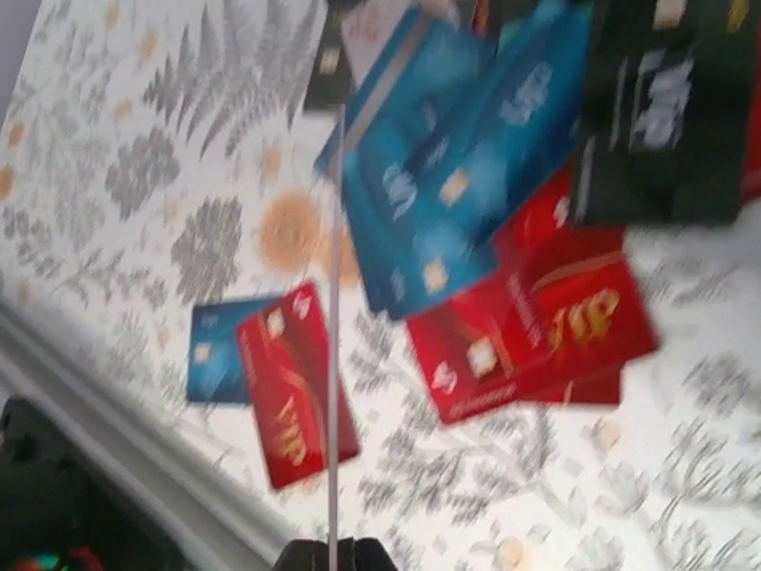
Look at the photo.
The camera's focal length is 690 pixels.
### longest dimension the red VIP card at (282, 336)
Roughly 8.3 cm at its longest.

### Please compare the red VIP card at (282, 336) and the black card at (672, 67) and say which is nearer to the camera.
The black card is the nearer one.

